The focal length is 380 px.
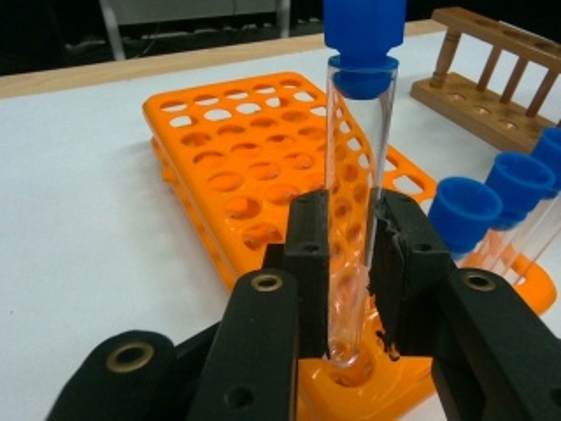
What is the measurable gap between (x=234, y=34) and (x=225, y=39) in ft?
0.295

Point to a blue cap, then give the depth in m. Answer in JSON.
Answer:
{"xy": [363, 41], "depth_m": 0.061}

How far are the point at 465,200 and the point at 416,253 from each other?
0.111 feet

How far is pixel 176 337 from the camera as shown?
0.192m

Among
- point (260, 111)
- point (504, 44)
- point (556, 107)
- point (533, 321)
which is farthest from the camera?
point (556, 107)

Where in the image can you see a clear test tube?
[355, 218]

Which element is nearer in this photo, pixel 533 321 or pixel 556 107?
pixel 533 321

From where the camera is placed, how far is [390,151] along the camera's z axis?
23.1 centimetres

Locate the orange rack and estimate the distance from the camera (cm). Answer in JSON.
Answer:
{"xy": [241, 165], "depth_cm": 21.7}

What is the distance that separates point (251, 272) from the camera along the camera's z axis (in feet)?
0.249

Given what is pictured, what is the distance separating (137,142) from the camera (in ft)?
1.024

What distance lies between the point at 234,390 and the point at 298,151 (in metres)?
0.187

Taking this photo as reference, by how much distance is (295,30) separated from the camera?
7.535 ft

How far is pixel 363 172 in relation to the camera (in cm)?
7.5

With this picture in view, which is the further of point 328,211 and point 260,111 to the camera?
point 260,111

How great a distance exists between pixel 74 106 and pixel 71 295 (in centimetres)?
20.9

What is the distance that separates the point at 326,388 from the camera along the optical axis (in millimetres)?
127

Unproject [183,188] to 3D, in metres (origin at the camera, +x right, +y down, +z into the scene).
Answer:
(-0.053, -0.012, 0.216)

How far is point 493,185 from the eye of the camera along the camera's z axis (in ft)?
0.335

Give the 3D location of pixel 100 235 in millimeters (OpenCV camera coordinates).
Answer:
(-108, 15, 239)
